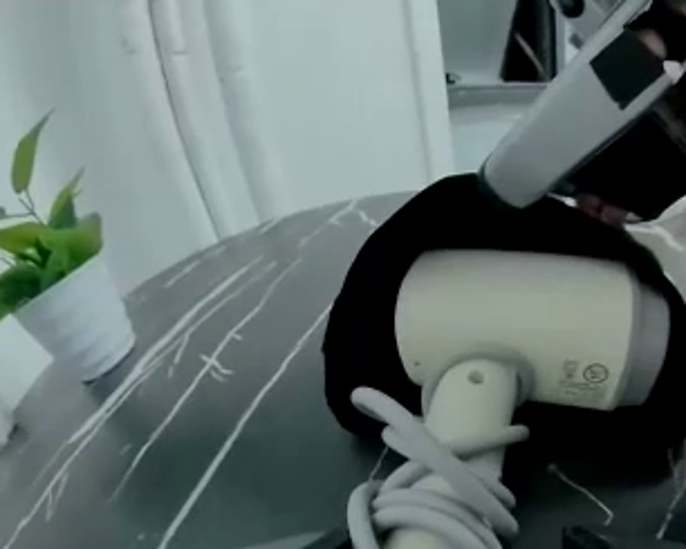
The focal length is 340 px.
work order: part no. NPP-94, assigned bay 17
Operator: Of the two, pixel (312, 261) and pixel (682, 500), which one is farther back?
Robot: pixel (312, 261)
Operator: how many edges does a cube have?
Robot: twelve edges
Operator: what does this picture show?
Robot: a pale hair dryer with its cord wrapped around the handle, on a dark marble-look table with a potted plant nearby.
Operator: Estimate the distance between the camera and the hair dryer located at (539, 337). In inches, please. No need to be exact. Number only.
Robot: 4
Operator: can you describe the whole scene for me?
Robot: a dark, rounded tabletop with white veining holds a cream-coloured hair dryer resting on something black, with its cord wound around the handle. a green leafy plant in a white pot sits on the left, and a grey and black device reaches in from the upper right. behind the table there's a white wall or covering with vertical folds.
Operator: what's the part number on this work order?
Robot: the part number is NPP-94.
